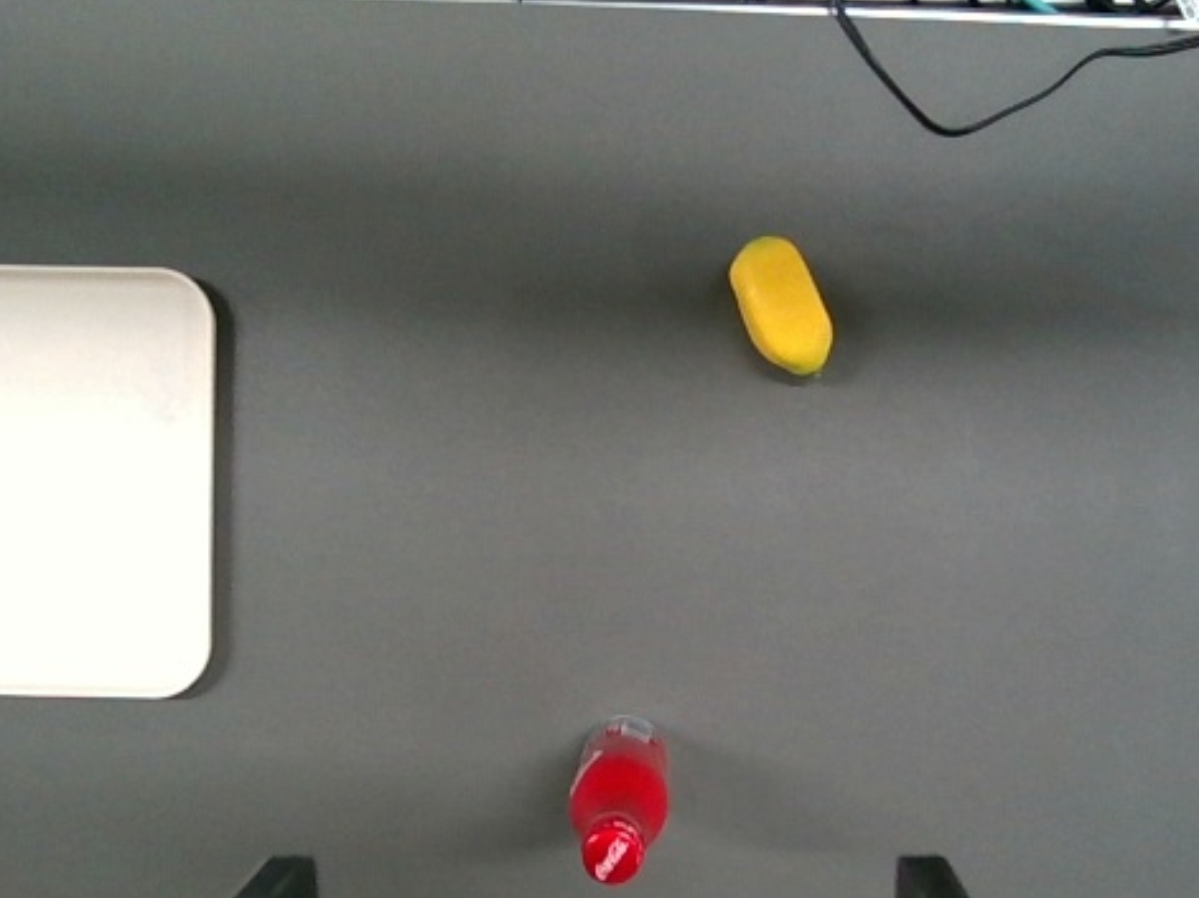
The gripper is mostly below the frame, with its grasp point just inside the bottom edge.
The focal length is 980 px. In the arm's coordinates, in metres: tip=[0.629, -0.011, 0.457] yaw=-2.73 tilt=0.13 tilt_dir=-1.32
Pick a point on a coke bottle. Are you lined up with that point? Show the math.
Coke bottle: pixel (617, 805)
Where the gripper would land: (634, 621)
Offset right in the picture ≈ -0.008 m
Offset up in the picture ≈ -0.075 m
Picture right, in the arm's axes = (cos(yaw), sin(yaw)) = (cos(-2.73), sin(-2.73)) = (-0.916, -0.400)
Picture up, in the arm's axes = (-sin(yaw), cos(yaw)) = (0.400, -0.916)
Move = offset right · picture right + offset up · picture up = -0.008 · (-0.916, -0.400) + (-0.075) · (0.400, -0.916) = (-0.023, 0.072) m
Goal = tip + move = (0.629, -0.011) + (-0.023, 0.072) = (0.606, 0.061) m
Length of the move = √((-0.023)² + 0.072²) = 0.076 m
Lined up (within 0.02 m)? 0.076 ≥ 0.02, so no
